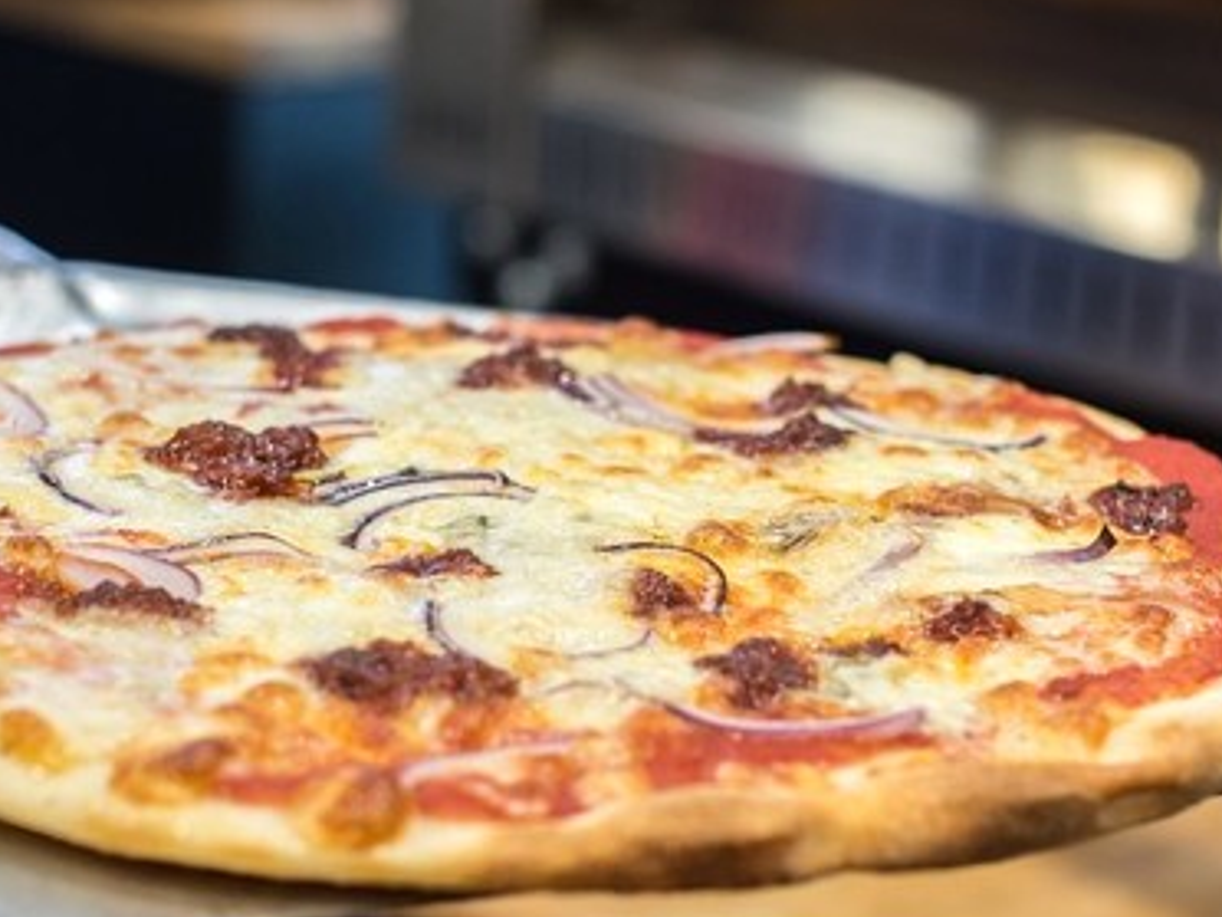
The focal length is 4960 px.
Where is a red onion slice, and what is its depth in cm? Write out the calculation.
Pixel: (799, 724)
Endpoints: (652, 701), (921, 724)
Apparent span = √((921 − 652)² + (724 − 701)²) = 270 px
True span ≈ 5.0 cm
Depth = focal length × true span / apparent span = 4960 × 5.0 / 270 = 91.9 cm
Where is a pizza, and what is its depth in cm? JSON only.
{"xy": [474, 593], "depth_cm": 96.4}
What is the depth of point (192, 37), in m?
1.848
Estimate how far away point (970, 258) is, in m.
1.432
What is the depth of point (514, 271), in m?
1.642
